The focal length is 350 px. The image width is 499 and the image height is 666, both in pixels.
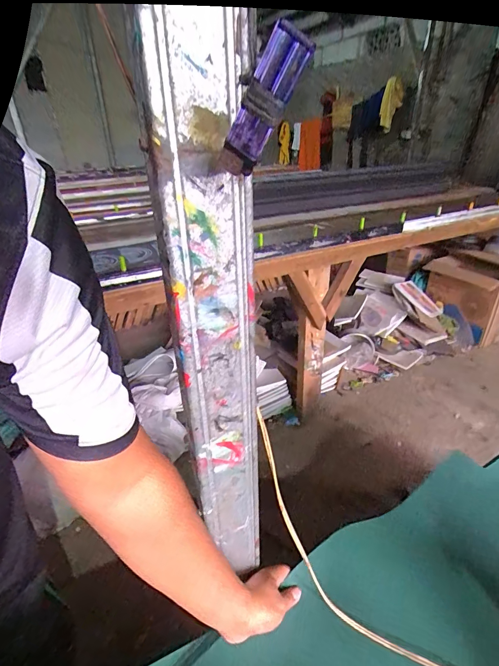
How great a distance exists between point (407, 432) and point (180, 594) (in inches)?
46.63

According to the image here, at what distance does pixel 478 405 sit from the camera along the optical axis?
139.1cm

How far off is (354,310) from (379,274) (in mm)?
349

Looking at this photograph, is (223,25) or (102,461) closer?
(223,25)

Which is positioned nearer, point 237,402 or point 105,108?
point 105,108

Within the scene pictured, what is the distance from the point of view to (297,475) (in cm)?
139.5

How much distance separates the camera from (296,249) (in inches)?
42.84

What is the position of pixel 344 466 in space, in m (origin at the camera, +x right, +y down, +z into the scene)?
(0.376, 0.529, 1.381)

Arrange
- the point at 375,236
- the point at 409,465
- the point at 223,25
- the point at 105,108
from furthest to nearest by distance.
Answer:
1. the point at 409,465
2. the point at 375,236
3. the point at 105,108
4. the point at 223,25

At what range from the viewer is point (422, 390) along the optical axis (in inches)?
60.38

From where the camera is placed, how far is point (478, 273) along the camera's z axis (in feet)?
5.625

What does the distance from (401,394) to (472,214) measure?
758mm

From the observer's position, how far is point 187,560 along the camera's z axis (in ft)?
1.280

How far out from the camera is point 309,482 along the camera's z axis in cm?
137.2

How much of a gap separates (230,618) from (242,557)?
7.4cm

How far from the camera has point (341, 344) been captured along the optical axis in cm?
159.2

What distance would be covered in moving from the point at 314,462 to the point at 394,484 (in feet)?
0.998

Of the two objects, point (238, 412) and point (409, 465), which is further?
point (409, 465)

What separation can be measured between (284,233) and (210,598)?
1.127 meters

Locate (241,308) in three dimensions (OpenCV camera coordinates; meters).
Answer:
(-0.008, -0.022, 0.322)

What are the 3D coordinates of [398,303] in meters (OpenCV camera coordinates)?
(0.821, -0.163, 1.929)

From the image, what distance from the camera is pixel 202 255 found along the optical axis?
0.283 metres

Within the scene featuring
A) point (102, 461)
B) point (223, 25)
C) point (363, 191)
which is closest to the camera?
point (223, 25)
